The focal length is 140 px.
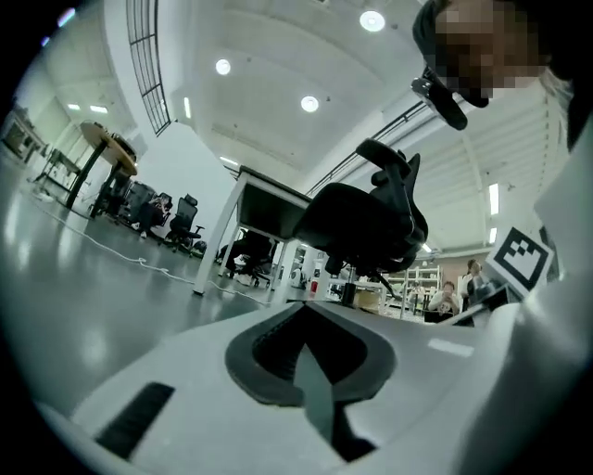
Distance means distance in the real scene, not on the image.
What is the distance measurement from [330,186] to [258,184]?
54.4 cm

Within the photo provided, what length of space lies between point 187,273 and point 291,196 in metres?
0.998

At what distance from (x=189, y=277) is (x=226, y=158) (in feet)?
28.037

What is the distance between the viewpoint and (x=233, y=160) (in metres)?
7.122

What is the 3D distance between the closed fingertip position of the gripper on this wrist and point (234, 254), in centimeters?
188.1

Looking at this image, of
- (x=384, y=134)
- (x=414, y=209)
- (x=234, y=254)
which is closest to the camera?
(x=414, y=209)

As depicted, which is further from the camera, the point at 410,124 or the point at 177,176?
the point at 177,176

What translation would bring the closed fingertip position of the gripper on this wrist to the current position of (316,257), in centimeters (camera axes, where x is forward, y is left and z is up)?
(296.7, -35.0, -44.4)

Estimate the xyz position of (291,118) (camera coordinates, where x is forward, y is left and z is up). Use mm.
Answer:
(4483, 345, 4509)

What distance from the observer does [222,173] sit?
3.448 meters

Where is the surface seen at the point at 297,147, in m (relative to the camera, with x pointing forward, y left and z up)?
(5.732, 0.110, 3.984)

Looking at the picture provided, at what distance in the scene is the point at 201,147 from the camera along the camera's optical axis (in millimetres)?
3203

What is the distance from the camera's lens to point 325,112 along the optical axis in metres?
4.009

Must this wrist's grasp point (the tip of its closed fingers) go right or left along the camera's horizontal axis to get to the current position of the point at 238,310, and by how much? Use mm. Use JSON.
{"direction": "left", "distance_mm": 299}

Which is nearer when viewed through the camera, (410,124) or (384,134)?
(410,124)

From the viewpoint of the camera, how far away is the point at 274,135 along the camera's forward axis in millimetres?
5375

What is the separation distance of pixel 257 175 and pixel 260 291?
3.571ft

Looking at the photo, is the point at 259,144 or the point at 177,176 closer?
the point at 177,176

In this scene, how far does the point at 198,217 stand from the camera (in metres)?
3.001

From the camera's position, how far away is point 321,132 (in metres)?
4.809

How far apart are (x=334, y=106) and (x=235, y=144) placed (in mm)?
4994

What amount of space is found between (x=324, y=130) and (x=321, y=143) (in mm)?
650

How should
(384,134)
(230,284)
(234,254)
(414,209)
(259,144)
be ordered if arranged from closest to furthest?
1. (414,209)
2. (230,284)
3. (234,254)
4. (384,134)
5. (259,144)

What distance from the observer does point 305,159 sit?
6.307m

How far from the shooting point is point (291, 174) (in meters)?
7.497

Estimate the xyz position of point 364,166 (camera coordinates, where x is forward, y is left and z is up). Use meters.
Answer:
(2.442, -1.254, 1.341)

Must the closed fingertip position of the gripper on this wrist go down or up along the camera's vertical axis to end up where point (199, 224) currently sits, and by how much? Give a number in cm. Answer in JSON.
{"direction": "up", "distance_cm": 30.1}
